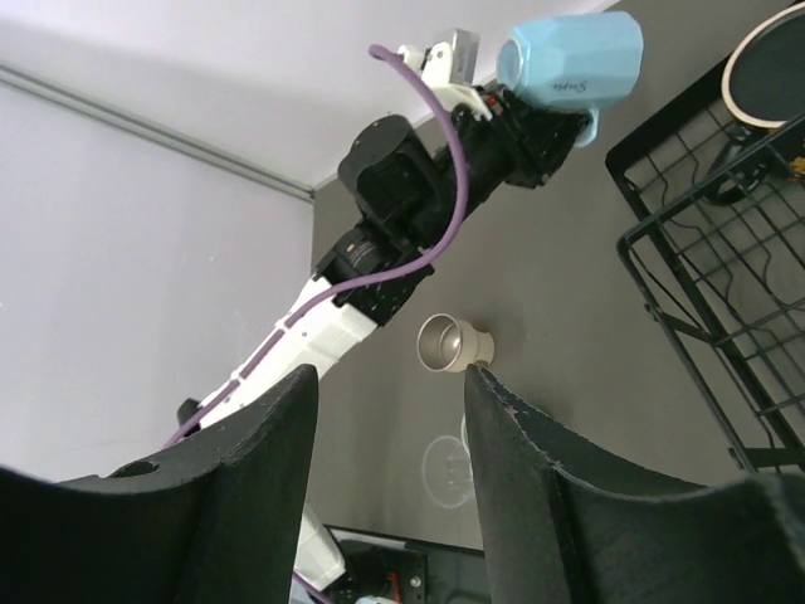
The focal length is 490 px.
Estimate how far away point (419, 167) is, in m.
0.396
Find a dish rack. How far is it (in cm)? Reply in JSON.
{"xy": [713, 252], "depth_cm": 49.6}
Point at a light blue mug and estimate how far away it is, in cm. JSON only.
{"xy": [576, 62], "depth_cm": 40.5}
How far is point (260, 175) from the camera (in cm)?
109.6
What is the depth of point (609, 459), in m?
0.081
